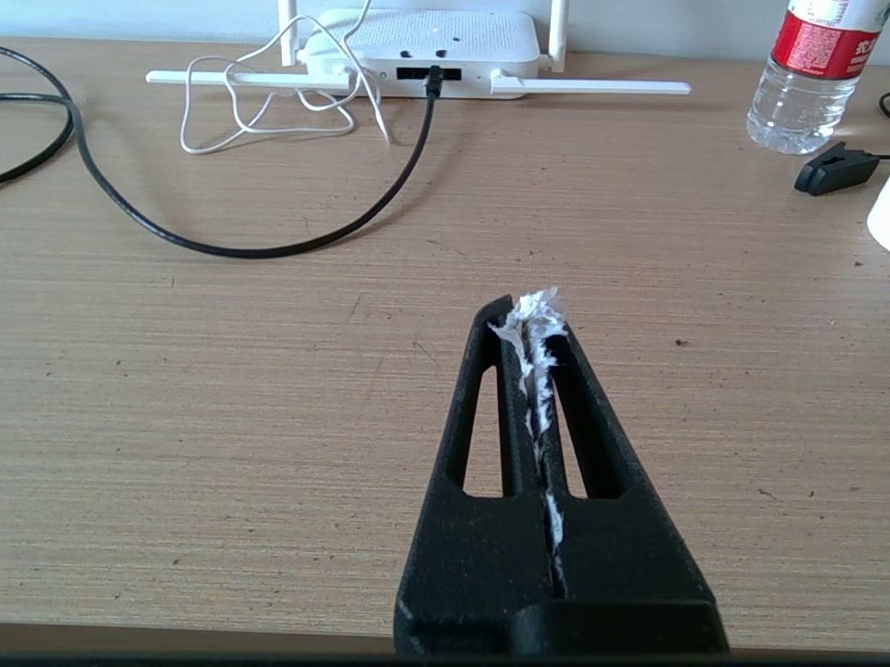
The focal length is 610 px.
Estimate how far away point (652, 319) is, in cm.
35.3
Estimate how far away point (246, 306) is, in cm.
34.6
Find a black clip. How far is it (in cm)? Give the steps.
Position in the image: (837, 168)
Edge pixels: (796, 178), (879, 156)
Size in the image = sqrt((879 - 796)**2 + (178 - 156)**2) = 86 px
True size ~ 6.5 cm
Depth = focal length * true size / size in the image = 610 * 6.5 / 86 = 46.1 cm
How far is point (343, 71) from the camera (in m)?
0.520
